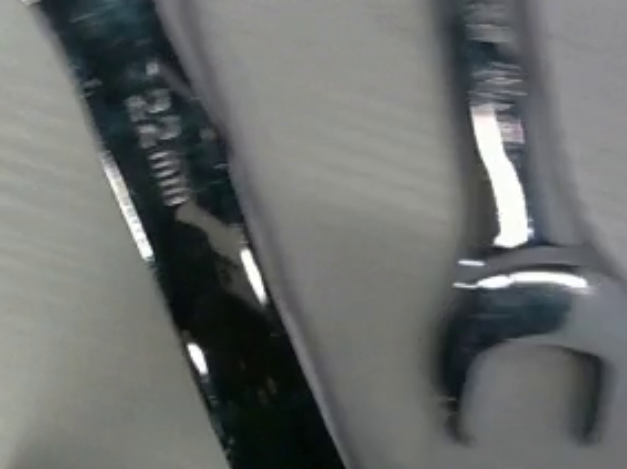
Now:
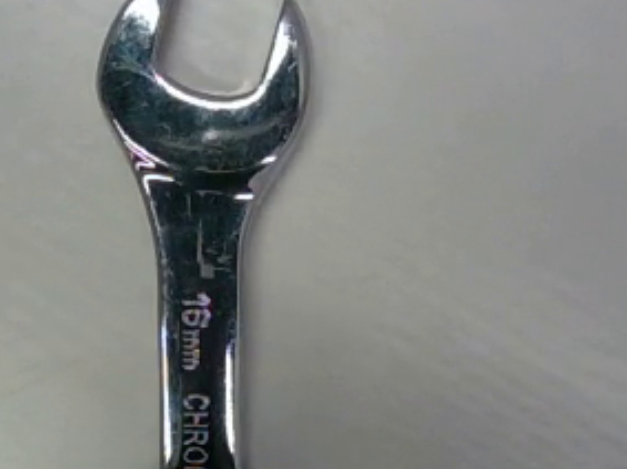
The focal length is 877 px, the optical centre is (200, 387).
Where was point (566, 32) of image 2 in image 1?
out of view
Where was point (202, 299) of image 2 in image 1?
moved
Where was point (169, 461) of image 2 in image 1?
moved
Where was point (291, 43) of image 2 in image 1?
out of view
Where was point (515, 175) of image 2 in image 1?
out of view
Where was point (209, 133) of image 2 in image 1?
out of view
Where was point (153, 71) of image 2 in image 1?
out of view
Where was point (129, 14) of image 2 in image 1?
out of view
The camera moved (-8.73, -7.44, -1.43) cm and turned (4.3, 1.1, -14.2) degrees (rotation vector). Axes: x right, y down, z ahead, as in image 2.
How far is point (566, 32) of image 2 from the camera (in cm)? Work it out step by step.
In image 1: out of view, so can't triangulate
Depth ≈ 13.1 cm
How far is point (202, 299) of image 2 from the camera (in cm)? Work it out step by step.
In image 1: it moved, so can't triangulate
Depth ≈ 13.9 cm
